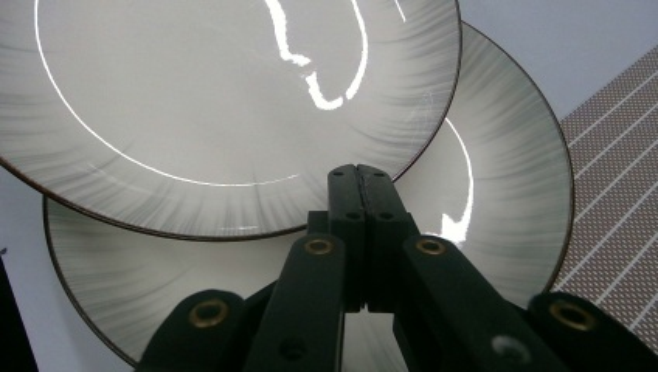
Input: Which one's further back, point [595, 158] or point [447, 251]?
Output: point [595, 158]
Input: Please identify which of point [367, 106] and point [340, 183] is nearest the camera.
Output: point [340, 183]
Input: camera to point [315, 140] distance pls
In cm, please. Roughly is fine. Number only.
Output: 16
Input: Tell me the distance between the camera and point [235, 109]. In cm, please. Roughly is fine. Number only.
Output: 16
Input: What's the depth to point [607, 228]? In cm, please. Roughly is fine. Number only.
Output: 15
